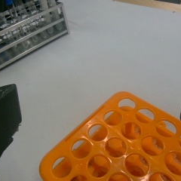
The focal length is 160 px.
Give the depth of the metal rack at pixel (x=5, y=38) relative to the camera. [centimetres]
33.1 centimeters

the depth at the spot at pixel (x=31, y=60)? [centimetres]
34.9 centimeters

I want to know how far the spot at pixel (x=32, y=8) is from the camera. [centimetres]
35.6 centimeters

Tell me the distance from the viewpoint to the spot at pixel (x=149, y=29). [centimetres]
37.4 centimeters

